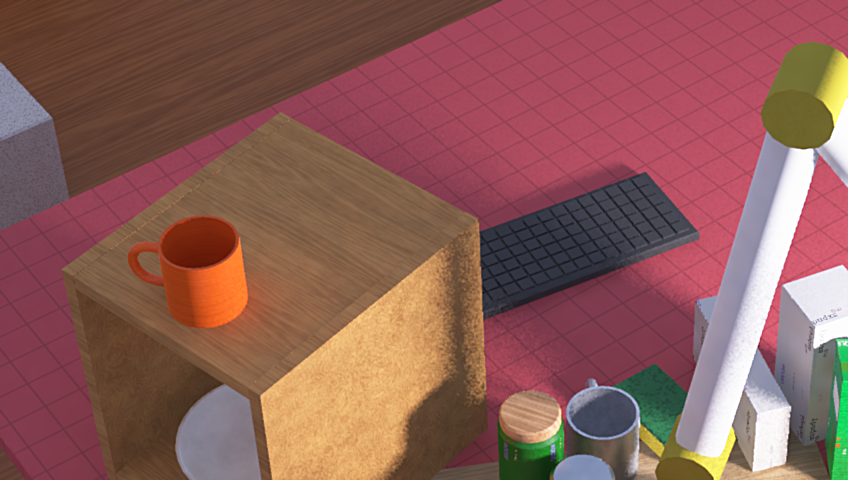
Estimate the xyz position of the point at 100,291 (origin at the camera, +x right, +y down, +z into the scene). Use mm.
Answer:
(-321, 51, 2185)

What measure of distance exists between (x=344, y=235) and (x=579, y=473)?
339mm

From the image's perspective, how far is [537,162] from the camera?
9.119ft

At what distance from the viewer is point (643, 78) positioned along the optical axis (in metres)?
2.894

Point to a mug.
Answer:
(605,428)

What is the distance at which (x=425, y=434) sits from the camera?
2343 mm

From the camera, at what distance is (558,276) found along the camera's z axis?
8.524 feet

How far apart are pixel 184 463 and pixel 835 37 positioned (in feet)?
3.661

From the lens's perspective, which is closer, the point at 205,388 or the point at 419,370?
the point at 419,370

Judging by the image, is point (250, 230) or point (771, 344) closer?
point (250, 230)

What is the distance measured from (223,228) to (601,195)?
27.35 inches

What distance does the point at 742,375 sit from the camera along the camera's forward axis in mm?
2142

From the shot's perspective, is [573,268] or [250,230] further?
[573,268]

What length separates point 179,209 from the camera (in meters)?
2.271

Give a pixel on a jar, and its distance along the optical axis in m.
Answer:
(529, 436), 2.238 m

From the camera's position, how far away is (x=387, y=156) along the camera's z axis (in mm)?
2803

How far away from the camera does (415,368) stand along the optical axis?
226.8 cm

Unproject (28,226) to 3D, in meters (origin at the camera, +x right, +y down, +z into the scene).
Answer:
(-0.492, -0.017, 2.738)

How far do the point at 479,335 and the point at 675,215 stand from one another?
42.8 cm
